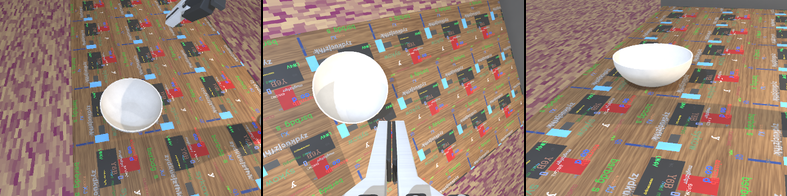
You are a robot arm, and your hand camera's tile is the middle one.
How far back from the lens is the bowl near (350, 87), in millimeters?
400 mm

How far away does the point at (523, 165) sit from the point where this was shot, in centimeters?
187.0 cm

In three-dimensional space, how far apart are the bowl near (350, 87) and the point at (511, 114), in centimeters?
84.7 cm

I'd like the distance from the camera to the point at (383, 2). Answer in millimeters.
1146 mm

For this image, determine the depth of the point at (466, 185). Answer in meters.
1.464 m

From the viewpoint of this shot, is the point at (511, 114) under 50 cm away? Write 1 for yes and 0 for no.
0

